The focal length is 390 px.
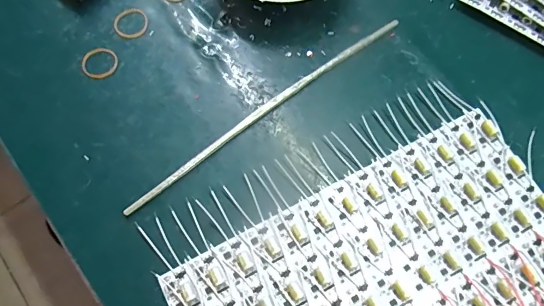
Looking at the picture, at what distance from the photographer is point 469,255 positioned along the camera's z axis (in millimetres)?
293

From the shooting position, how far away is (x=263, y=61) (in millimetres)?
344

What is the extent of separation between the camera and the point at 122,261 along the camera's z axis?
0.290m

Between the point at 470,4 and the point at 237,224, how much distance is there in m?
0.287

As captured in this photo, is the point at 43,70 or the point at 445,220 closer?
the point at 445,220

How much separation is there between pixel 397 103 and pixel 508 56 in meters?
0.116

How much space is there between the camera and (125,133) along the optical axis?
0.322 meters

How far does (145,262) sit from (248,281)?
0.077 metres

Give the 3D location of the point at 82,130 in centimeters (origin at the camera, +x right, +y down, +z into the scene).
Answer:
(-15.5, -1.8, 32.1)

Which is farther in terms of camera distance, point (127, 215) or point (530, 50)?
point (530, 50)

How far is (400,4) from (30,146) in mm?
348

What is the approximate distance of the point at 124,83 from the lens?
0.335 m

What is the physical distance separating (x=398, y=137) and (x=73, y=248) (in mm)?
267

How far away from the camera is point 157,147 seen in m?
0.315

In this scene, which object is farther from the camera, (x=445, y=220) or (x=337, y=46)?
(x=337, y=46)

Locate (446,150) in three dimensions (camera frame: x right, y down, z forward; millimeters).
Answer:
(140, -2, 316)

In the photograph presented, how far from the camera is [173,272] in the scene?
0.284m

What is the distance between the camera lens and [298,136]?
1.052 ft

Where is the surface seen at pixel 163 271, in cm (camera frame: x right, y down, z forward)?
(-7.9, 8.6, 28.6)

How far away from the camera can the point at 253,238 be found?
293mm

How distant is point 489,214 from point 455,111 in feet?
0.290
